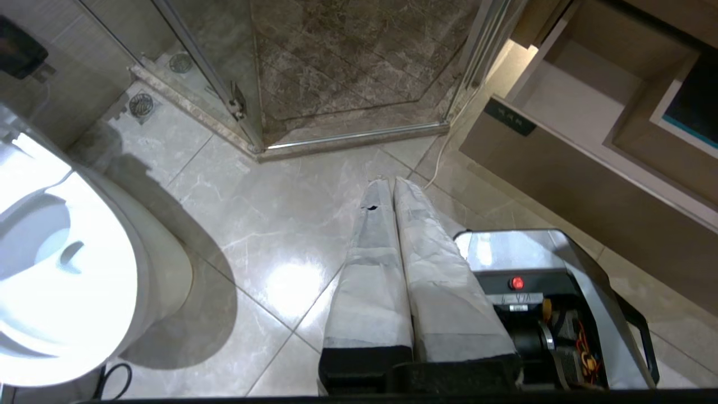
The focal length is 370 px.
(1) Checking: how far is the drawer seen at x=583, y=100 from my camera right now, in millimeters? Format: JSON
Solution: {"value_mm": 900}
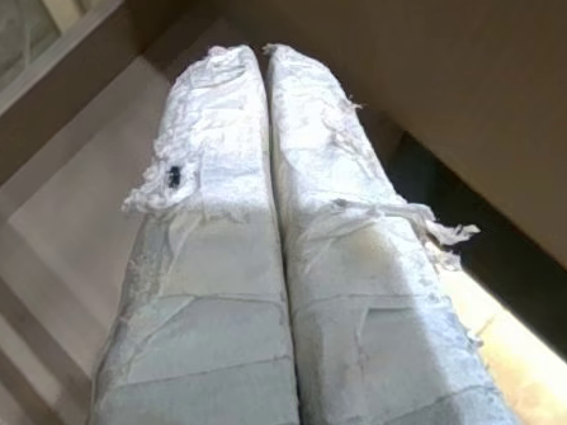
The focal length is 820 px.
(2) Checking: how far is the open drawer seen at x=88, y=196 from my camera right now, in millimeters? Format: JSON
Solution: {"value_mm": 869}
